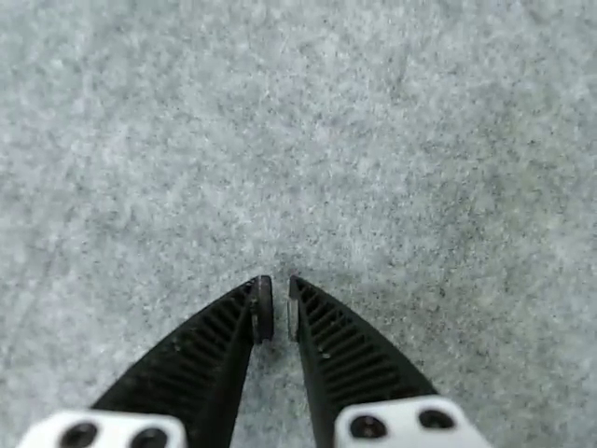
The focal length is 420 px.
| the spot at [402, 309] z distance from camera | 13.2 centimeters |
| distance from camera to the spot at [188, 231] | 13.1 centimeters |
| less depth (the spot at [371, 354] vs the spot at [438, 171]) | the spot at [371, 354] |
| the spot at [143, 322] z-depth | 12.8 centimeters |
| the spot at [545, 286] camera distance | 13.6 centimeters |
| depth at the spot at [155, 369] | 8.7 centimeters |
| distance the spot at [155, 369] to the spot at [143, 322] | 4.4 centimeters |
